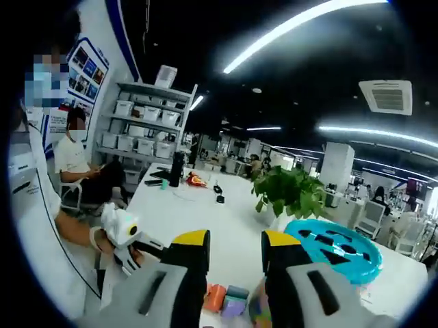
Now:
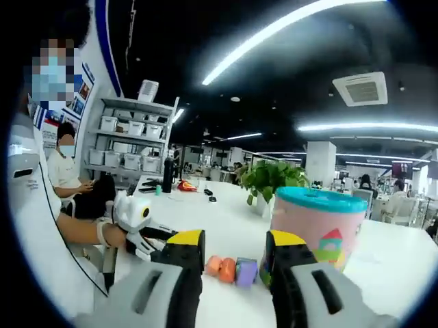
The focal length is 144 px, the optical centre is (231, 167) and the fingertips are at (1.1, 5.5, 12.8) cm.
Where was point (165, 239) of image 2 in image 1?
[157, 254]
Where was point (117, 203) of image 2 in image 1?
[104, 217]
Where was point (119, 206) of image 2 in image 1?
[105, 220]
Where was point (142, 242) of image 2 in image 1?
[128, 260]
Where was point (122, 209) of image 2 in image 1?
[109, 224]
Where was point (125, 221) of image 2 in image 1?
[112, 236]
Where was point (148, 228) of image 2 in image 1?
[138, 242]
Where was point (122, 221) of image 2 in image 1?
[110, 236]
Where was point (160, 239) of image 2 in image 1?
[152, 254]
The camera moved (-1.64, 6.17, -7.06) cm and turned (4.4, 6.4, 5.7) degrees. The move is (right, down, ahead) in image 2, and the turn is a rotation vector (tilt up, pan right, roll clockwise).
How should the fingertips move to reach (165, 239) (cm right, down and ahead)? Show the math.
Match in image 1: (157, 254)
Lens distortion: too large to triangulate
Depth ≈ 28.5 cm
Right of the camera ≈ -15.5 cm
Down from the camera ≈ 17.1 cm
Offset = (right, down, depth) - fingertips = (-15.5, 17.1, 28.5) - (1.1, 5.5, 12.8) = (-16.6, 11.6, 15.7) cm
Is that point where the fingertips would close? no
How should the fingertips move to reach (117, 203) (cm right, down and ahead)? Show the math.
Match in image 1: (104, 217)
Lens distortion: too large to triangulate
Depth ≈ 21.1 cm
Right of the camera ≈ -22.4 cm
Down from the camera ≈ 7.2 cm
Offset = (right, down, depth) - fingertips = (-22.4, 7.2, 21.1) - (1.1, 5.5, 12.8) = (-23.5, 1.7, 8.3) cm
Is that point where the fingertips would close? no
